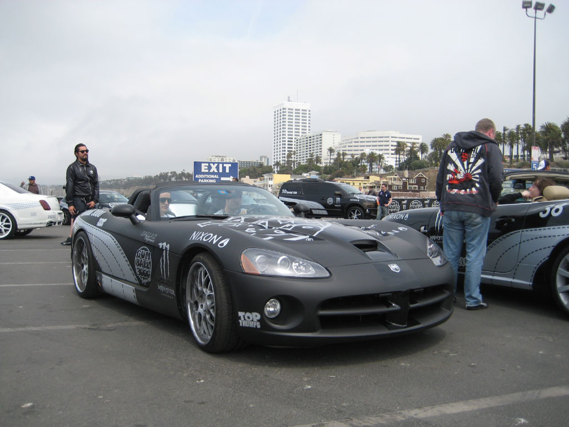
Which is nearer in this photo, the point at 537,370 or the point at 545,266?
the point at 537,370

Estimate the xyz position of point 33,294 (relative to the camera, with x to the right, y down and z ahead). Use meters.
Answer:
(-2.72, 0.87, 5.55)

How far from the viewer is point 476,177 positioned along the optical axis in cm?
466

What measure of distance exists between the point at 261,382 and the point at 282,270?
0.67m

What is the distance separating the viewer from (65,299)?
211 inches

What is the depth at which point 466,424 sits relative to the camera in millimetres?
2398

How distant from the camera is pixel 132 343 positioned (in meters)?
3.76

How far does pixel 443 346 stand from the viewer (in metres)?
3.64

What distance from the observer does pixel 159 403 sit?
267 cm

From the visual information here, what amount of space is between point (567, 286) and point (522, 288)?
18.1 inches

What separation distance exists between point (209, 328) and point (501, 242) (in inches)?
119

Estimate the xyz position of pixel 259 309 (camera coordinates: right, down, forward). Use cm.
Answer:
(-15, 59, 313)

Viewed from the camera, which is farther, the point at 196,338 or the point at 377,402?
the point at 196,338

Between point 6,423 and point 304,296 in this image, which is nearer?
point 6,423

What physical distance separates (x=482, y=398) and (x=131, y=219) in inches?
125

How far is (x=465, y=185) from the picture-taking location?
4.69 metres

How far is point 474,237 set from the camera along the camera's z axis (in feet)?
15.4

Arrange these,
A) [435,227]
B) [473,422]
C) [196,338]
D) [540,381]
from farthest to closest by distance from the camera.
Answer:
[435,227], [196,338], [540,381], [473,422]

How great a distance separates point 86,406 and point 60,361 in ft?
2.82

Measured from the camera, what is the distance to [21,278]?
6.57m

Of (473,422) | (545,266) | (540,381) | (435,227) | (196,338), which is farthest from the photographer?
(435,227)

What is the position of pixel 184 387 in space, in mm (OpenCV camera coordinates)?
(-565, 978, 2891)

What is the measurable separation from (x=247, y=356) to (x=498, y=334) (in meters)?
1.97
